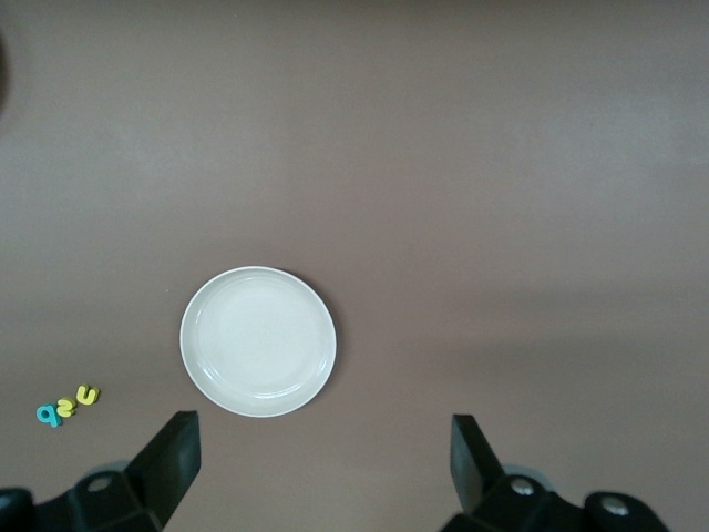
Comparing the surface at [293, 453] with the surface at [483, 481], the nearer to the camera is the surface at [483, 481].
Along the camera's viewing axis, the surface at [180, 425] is 0.133 m out.
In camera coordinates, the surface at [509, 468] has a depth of 0.590 m.
